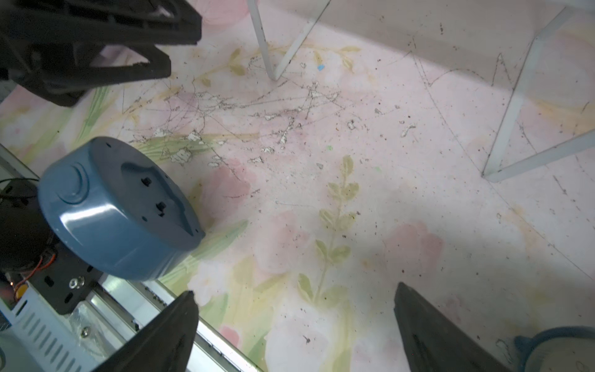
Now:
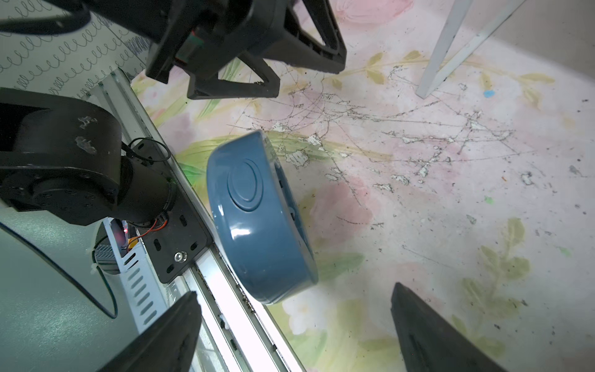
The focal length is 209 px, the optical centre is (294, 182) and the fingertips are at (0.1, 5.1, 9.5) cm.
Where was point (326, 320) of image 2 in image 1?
[226, 283]
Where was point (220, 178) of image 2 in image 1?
[47, 184]
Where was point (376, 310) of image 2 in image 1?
[263, 258]
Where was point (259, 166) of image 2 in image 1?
[84, 164]
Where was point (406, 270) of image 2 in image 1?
[281, 220]
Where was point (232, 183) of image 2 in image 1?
[58, 185]
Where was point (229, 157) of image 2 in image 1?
[56, 165]
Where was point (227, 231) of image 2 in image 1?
[65, 229]
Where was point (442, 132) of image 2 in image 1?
[293, 105]
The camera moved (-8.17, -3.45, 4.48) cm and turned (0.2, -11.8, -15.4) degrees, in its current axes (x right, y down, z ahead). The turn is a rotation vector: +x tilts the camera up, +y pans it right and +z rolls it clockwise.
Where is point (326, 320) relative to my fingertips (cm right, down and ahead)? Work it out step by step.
In image 1: (226, 283)
Lens distortion: small
Corrected for the turn = (226, 283) rotated by (-0.2, 11.8, 15.4) degrees = (248, 263)
Parallax in x = 248 - 326 = -78 px
Pixels from centre = 248 - 294 = -46 px
Depth = (focal length * move right - pixels from centre * move ahead) / parallax = (209 * (-8.17) - (-46) * 4.48) / (-78) = (-1707.53 - (-206.08)) / (-78) = -1501.45 / (-78) = 19.2 cm
Right of the camera: about 3.0 cm
Down from the camera: about 11.9 cm
From the fingertips = (right, down, depth) - fingertips = (3.0, 11.9, 19.2) - (0.1, 5.1, 9.5) = (2.9, 6.8, 9.7) cm
Between the fingers? no
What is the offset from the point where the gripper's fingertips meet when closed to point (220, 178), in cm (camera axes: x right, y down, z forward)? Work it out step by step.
In image 1: (47, 184)
Lens distortion: small
Corrected for the turn = (47, 184) rotated by (-0.2, 11.8, 15.4) degrees = (137, 135)
Parallax in x = 137 - 220 = -83 px
Pixels from centre = 137 - 294 = -157 px
Depth = (focal length * move right - pixels from centre * move ahead) / parallax = (209 * (-8.17) - (-157) * 4.48) / (-83) = (-1707.53 - (-703.36)) / (-83) = -1004.17 / (-83) = 12.1 cm
Right of the camera = (x - centre x) * depth / focal length = (220 - 294) * 12.1 / 209 = -4.3 cm
Down from the camera = (y - centre y) * depth / focal length = (178 - 182) * 12.1 / 209 = -0.2 cm
From the fingertips = (right, down, depth) - fingertips = (-4.3, -0.2, 12.1) - (0.1, 5.1, 9.5) = (-4.4, -5.3, 2.6) cm
Between the fingers? no
